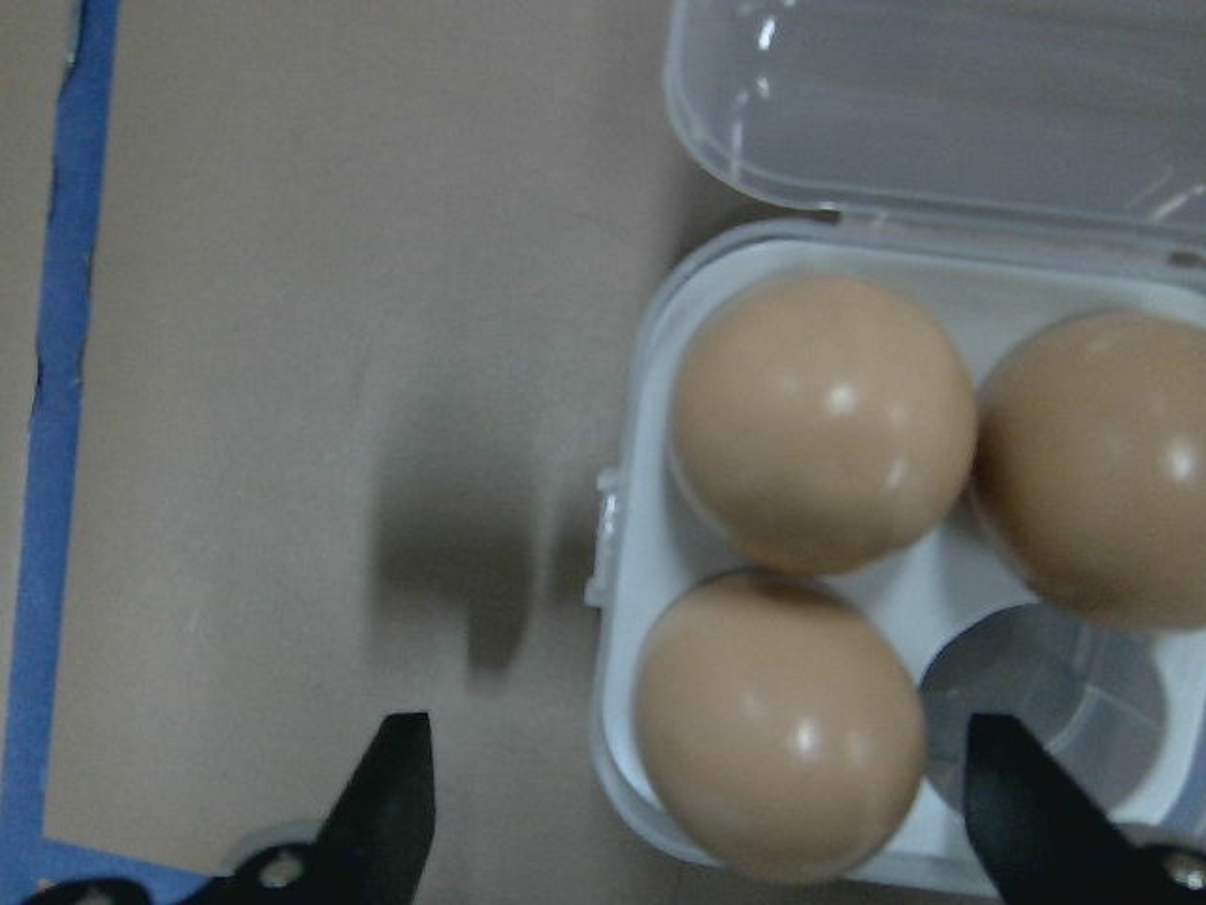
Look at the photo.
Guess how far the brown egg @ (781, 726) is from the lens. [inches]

About 4.4 in from the camera.

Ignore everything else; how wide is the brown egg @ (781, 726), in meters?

Close to 0.041 m.

